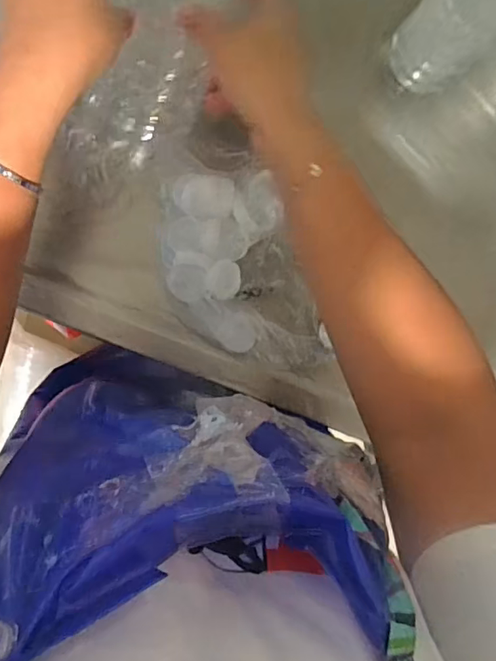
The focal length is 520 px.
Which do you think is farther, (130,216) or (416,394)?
(130,216)

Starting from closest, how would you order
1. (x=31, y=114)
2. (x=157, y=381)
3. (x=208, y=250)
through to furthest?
(x=31, y=114), (x=208, y=250), (x=157, y=381)

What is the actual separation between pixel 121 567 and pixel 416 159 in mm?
463

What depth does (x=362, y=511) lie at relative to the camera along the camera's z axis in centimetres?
24.9

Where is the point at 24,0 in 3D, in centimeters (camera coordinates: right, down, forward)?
(-13.4, -18.7, 31.5)

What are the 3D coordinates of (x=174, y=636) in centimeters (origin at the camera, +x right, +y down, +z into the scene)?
(-2.7, 11.2, 17.2)

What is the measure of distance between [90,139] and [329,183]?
223mm

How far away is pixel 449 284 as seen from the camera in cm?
53.4

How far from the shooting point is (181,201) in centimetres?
46.3

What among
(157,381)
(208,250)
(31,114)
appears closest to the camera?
(31,114)

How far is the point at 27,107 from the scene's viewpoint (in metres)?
0.305

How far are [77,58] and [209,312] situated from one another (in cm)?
20.8

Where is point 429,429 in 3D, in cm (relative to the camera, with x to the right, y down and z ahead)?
(10.1, 6.2, 32.1)

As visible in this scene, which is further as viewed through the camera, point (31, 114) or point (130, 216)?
point (130, 216)

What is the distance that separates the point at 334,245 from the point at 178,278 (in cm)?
15.8

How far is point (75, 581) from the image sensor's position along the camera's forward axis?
0.542 feet

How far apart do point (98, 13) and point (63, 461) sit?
0.271 meters

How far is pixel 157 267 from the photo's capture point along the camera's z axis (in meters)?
0.471

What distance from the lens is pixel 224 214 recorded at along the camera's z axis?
0.461 meters

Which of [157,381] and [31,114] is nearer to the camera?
[31,114]

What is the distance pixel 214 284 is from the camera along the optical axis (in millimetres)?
458

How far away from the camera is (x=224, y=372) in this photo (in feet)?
1.568
